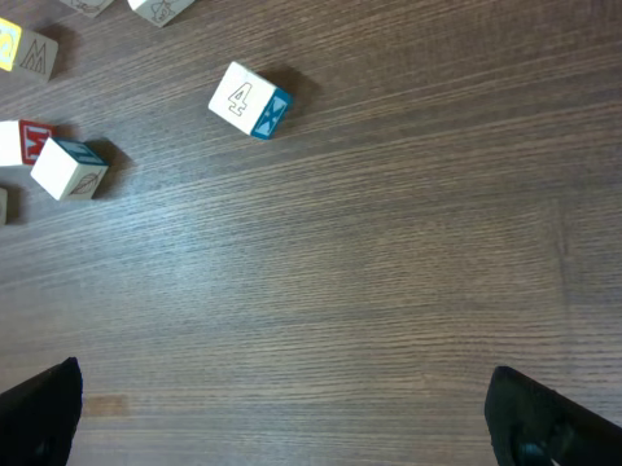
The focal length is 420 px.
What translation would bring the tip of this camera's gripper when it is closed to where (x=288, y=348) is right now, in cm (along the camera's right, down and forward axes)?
(-0.8, 3.9, 17.2)

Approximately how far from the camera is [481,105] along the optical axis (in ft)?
0.749

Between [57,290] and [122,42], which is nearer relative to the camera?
[122,42]

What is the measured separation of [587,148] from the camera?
219 mm

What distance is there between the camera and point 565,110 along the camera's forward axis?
0.720 ft

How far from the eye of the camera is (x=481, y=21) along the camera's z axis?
225 mm

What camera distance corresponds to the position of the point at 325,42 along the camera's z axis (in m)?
0.244

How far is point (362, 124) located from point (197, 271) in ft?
0.462

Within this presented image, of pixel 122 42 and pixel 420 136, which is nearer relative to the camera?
pixel 420 136

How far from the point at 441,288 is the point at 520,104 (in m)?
0.106

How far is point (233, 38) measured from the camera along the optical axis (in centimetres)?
25.7

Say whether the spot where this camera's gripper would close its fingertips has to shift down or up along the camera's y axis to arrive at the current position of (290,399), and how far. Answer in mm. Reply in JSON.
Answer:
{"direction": "down", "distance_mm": 72}

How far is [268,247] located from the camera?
0.864 feet

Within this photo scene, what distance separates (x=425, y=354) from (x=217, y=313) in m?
0.133

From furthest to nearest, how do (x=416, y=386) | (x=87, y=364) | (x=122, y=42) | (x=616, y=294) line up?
(x=87, y=364) > (x=122, y=42) > (x=416, y=386) > (x=616, y=294)

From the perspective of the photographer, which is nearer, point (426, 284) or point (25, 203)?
point (426, 284)

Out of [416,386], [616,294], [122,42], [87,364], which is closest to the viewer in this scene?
[616,294]

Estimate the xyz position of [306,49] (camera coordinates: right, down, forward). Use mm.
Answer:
(-3, -108, 247)

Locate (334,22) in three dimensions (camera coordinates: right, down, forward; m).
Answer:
(0.013, -0.121, 0.242)

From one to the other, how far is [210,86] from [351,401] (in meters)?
0.216

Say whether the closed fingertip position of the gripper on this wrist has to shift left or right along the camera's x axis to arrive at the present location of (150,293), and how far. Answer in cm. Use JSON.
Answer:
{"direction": "left", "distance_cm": 10.6}

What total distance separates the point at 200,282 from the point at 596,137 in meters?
0.239

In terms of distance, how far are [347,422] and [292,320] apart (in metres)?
0.072

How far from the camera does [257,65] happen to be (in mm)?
255

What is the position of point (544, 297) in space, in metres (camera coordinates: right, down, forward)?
(0.123, 0.034, 0.229)

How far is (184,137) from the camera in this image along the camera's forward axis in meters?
0.270

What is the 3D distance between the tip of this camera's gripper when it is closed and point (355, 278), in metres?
0.161
